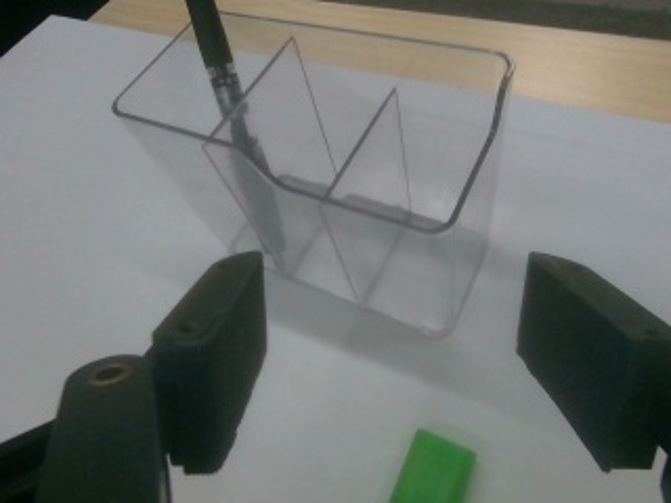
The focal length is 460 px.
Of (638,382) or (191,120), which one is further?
(191,120)

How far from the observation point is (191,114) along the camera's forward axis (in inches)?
7.31

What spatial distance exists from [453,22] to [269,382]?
30.3 cm

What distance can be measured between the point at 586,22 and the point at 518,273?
1396 millimetres

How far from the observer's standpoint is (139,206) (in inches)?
11.09

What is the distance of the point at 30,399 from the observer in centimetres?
22.7

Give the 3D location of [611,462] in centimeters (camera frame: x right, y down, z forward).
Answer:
(4.5, 3.4, 7.2)

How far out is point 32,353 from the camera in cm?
24.1

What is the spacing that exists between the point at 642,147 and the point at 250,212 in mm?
204

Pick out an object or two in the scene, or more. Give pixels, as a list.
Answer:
- clear organizer (349,179)

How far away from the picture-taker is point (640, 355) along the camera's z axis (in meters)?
0.065

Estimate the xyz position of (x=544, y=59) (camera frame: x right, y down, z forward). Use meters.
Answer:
(0.144, -0.133, 0.309)

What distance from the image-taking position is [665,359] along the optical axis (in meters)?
0.065

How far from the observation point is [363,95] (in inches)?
6.81

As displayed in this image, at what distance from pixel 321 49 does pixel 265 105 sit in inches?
1.17

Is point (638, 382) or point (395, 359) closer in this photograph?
point (638, 382)

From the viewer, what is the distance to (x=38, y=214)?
29.5 centimetres

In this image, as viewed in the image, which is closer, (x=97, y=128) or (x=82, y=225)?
(x=82, y=225)
